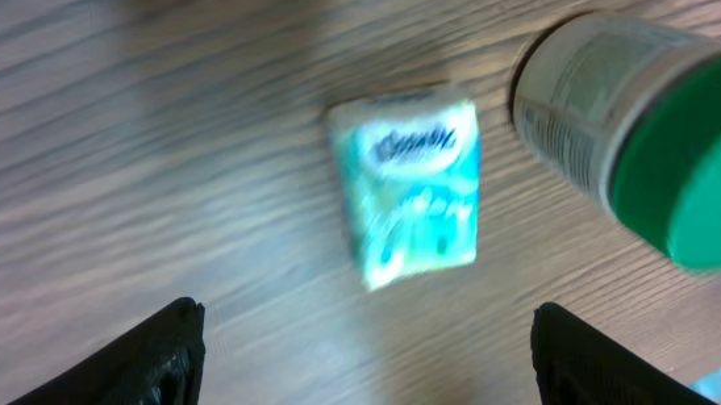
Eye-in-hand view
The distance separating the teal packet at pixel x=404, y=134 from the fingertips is 6.8 cm.
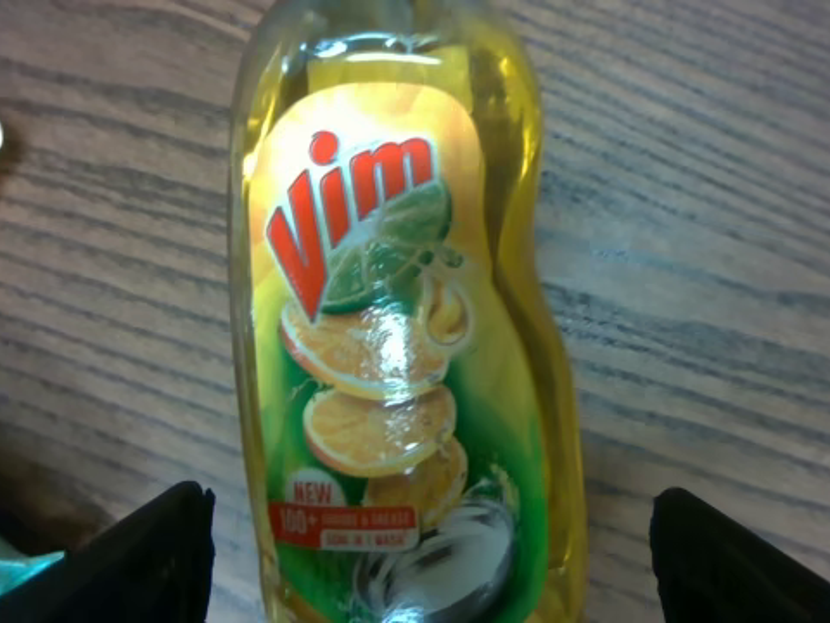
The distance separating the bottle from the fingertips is 2.4 cm.
